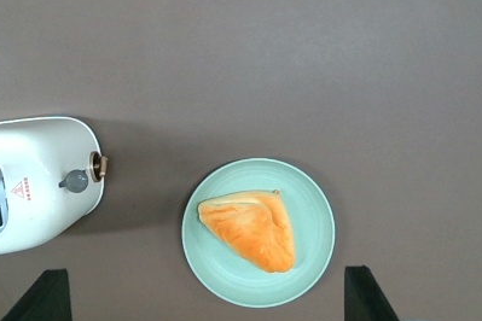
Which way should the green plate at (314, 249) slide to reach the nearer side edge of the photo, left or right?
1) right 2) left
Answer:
1) right
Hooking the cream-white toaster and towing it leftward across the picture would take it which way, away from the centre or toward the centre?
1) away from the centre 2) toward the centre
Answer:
1) away from the centre
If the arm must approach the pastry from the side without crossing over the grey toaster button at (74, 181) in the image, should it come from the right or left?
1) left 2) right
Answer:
2) right
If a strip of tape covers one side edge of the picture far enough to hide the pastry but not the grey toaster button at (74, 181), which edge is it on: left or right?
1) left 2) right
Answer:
2) right
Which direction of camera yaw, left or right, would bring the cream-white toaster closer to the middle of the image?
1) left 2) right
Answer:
1) left
